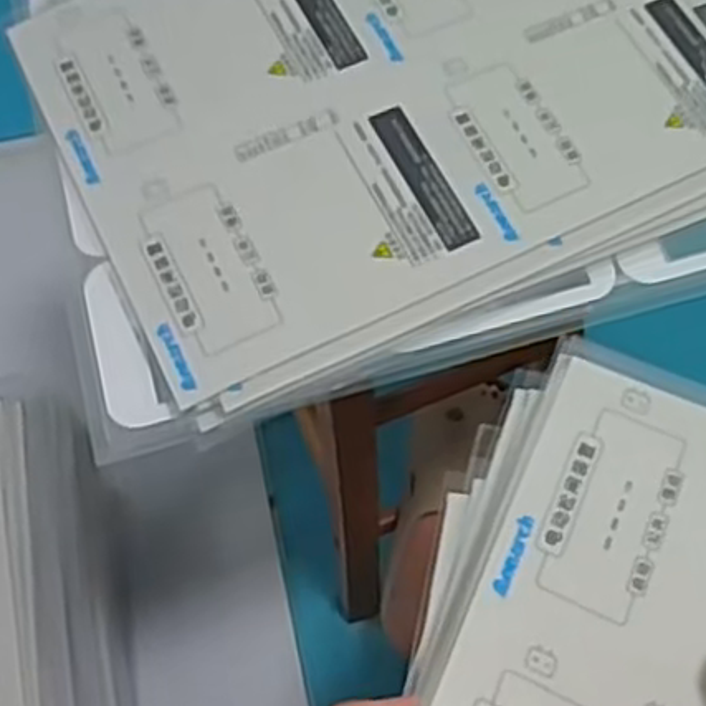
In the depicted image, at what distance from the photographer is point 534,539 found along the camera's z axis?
47.5 cm

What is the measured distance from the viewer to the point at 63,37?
66.5 centimetres

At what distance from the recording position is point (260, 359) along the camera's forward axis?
1.847 feet

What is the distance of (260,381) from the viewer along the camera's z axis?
0.56m

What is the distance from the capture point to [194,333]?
0.57m

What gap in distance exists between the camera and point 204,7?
0.67m

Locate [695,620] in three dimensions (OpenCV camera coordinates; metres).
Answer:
(0.152, 0.119, 0.462)

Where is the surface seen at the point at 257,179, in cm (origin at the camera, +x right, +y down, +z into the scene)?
(-5.1, -9.6, 60.8)

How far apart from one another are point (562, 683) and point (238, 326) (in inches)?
9.73

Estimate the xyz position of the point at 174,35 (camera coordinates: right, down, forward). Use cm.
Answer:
(-10.3, -18.9, 66.0)

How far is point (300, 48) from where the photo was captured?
2.123 feet

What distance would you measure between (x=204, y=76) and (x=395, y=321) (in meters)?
0.20

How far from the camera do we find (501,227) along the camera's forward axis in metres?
0.58

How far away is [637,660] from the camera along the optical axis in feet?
1.48

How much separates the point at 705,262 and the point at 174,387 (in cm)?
29.0
